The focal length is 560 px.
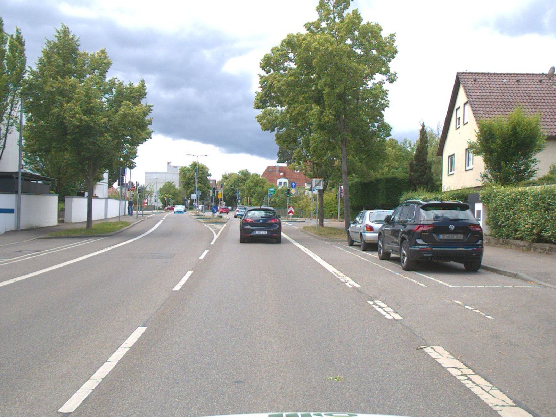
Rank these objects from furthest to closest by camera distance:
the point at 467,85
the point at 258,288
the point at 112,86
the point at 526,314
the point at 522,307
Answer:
the point at 467,85
the point at 112,86
the point at 258,288
the point at 522,307
the point at 526,314

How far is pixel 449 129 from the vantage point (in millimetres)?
39633

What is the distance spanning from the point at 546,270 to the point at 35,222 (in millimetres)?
23981

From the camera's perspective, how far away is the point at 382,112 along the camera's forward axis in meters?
24.9

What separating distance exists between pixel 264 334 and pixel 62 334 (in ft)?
8.11

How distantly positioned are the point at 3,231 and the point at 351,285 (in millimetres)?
19563

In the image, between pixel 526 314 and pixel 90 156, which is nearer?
pixel 526 314

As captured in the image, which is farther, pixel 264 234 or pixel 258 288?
pixel 264 234

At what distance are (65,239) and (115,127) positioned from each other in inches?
217

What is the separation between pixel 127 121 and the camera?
26512 millimetres

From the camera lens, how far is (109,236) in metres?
26.7

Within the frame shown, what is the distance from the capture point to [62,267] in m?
14.0

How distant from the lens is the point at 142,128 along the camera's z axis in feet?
88.3

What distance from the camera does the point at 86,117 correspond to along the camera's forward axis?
83.5 ft

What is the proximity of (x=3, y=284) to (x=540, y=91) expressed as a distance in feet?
109

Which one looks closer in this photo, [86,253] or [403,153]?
[86,253]

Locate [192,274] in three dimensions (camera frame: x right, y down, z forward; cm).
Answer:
(-192, 141, 1259)

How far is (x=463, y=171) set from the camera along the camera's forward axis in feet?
118

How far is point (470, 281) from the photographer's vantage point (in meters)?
11.5

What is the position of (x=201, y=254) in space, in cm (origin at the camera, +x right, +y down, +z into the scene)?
(-241, 139, 1773)

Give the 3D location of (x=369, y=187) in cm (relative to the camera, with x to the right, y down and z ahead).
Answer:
(575, -125, 3524)

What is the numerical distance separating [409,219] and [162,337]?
28.4 ft

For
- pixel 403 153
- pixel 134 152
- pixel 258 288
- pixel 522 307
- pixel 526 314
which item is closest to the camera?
pixel 526 314
